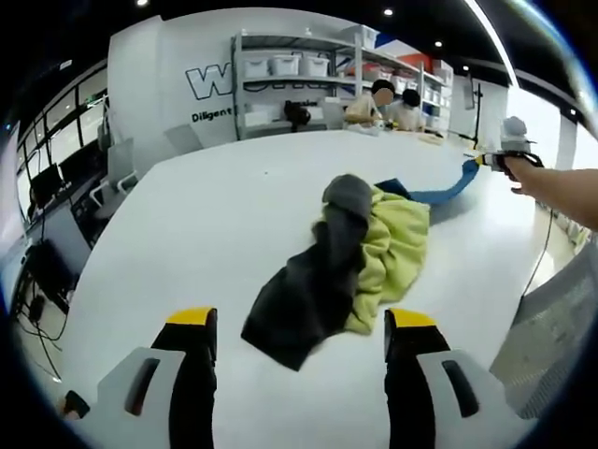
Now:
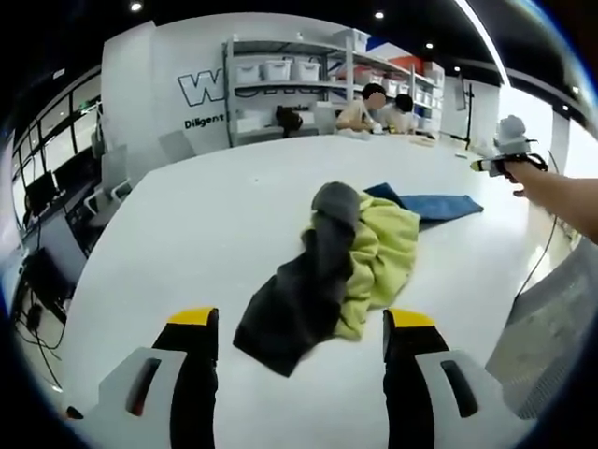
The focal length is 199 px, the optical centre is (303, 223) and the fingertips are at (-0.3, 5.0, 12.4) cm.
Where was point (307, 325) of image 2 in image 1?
[318, 317]
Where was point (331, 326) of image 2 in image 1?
[342, 320]
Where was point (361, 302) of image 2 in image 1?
[372, 296]
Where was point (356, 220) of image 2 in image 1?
[368, 213]
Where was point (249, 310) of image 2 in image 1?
[258, 302]
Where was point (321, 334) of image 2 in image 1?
[332, 327]
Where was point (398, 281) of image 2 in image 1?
[409, 275]
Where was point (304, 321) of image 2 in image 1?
[315, 313]
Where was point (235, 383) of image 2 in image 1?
[243, 376]
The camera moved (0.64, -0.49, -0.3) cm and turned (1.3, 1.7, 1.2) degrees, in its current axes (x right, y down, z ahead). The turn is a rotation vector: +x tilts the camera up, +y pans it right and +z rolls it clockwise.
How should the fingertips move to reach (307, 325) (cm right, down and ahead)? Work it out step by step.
In image 1: (318, 317)
Lens distortion: small
Corrected for the turn = (318, 317) rotated by (-1.3, -1.7, -1.2) degrees = (314, 322)
Disparity in x = 314 - 307 = 7 px, too small to triangulate
Depth by eye: about 16.3 cm
Right of the camera: about 0.4 cm
Down from the camera: about 9.1 cm
Offset = (right, down, depth) - fingertips = (0.4, 9.1, 16.3) - (-0.3, 5.0, 12.4) = (0.7, 4.1, 3.9) cm
Would the fingertips close on that exact spot? no
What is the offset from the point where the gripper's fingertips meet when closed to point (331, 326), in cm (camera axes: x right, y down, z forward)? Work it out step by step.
In image 1: (342, 320)
Lens distortion: small
Corrected for the turn = (342, 320) rotated by (-1.3, -1.7, -1.2) degrees = (338, 324)
Disparity in x = 338 - 331 = 7 px, too small to triangulate
Depth by eye: about 16.9 cm
Right of the camera: about 2.7 cm
Down from the camera: about 9.8 cm
Offset = (right, down, depth) - fingertips = (2.7, 9.8, 16.9) - (-0.3, 5.0, 12.4) = (3.0, 4.8, 4.5) cm
Would the fingertips close on that exact spot? no
